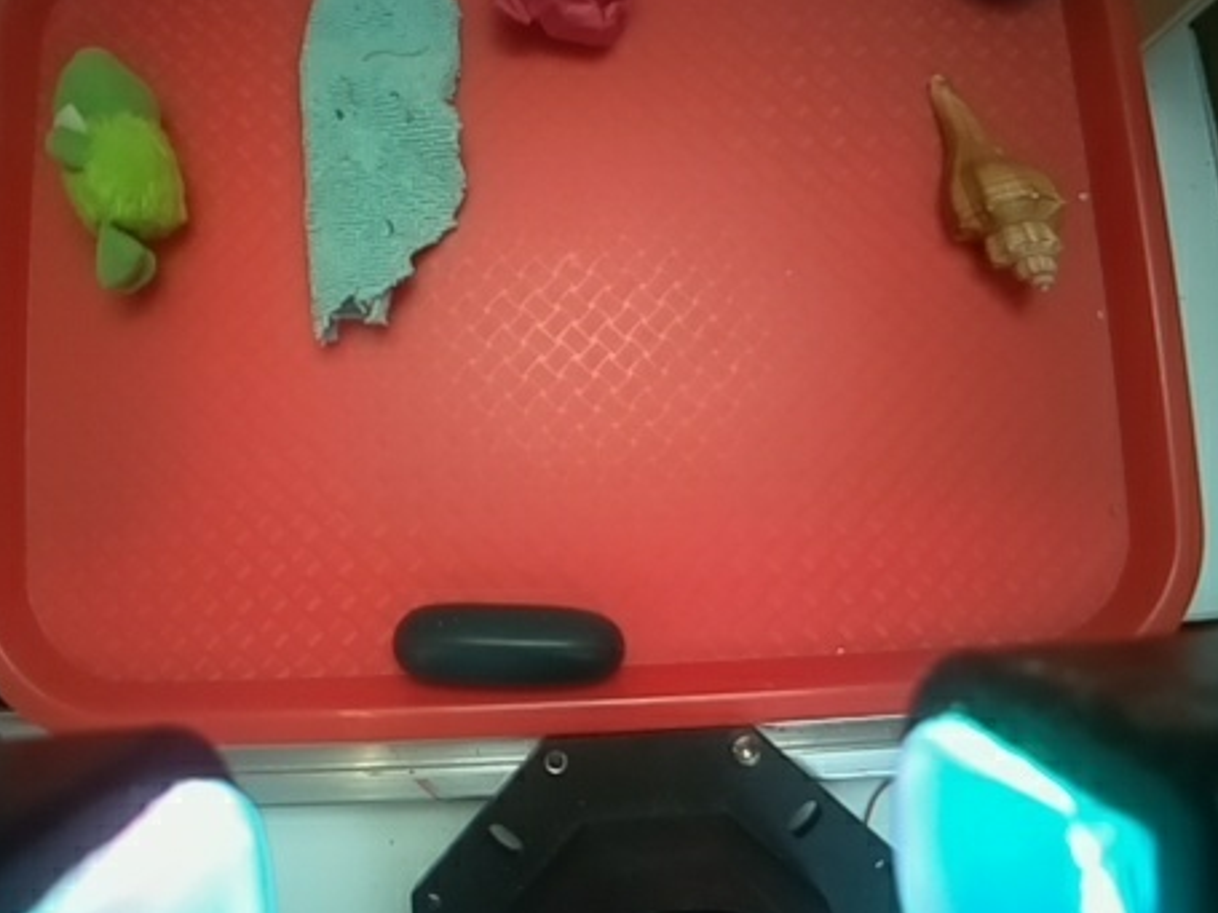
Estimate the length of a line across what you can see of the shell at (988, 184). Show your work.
Real span: about 2.7 cm
Edges: (952, 223), (1012, 159)
Apparent span = sqrt((1012 - 952)^2 + (223 - 159)^2) = 88 px
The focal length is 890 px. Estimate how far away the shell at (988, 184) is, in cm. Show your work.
Depth = focal length * real span / apparent span = 890 * 2.7 / 88 = 27.3 cm
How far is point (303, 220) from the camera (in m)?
0.304
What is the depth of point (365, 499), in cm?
29.5
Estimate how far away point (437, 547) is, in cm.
29.4
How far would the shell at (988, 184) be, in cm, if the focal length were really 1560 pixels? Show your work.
Depth = focal length * real span / apparent span = 1560 * 2.7 / 88 = 47.9 cm
